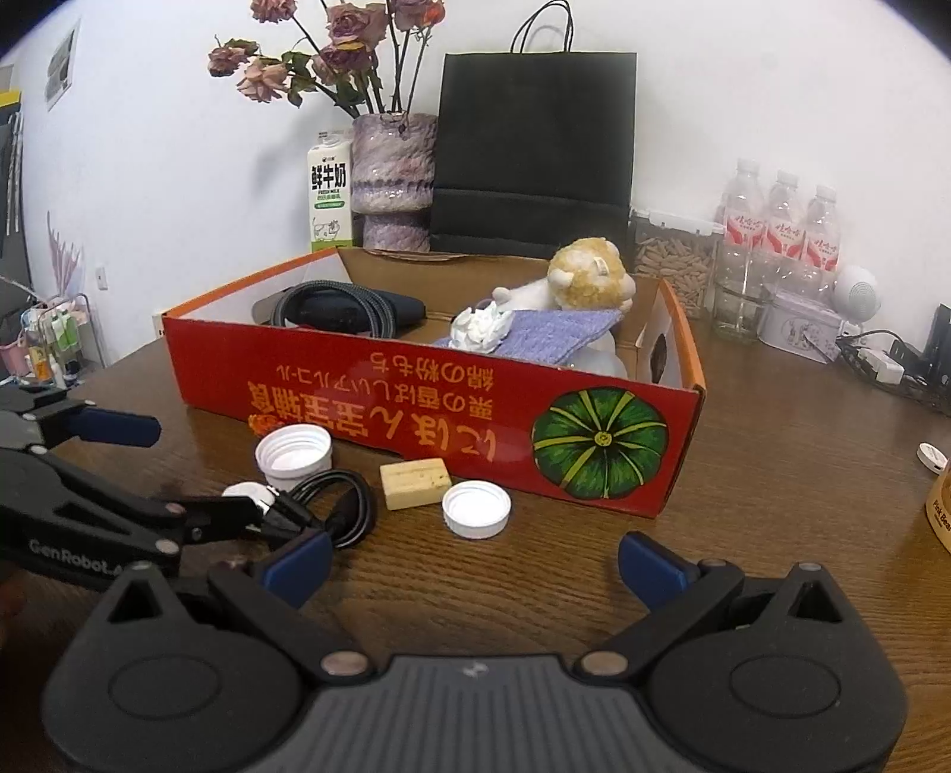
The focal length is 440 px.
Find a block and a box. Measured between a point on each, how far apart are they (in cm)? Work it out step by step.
Block: pixel (411, 484), depth ≈ 20.3 cm
Box: pixel (559, 433), depth ≈ 19.2 cm
Offset across the image ≈ 7.1 cm
Depth offset = 20.3 - 19.2 = 1.1 cm
Total distance = √(offset across the image² + depth offset²) = √(7.1² + 1.1²) = 7.2 cm
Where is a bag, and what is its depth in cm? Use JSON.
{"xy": [536, 132], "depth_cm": 44.6}
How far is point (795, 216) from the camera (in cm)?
43.6
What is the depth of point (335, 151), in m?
0.553
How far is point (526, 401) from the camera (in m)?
0.188
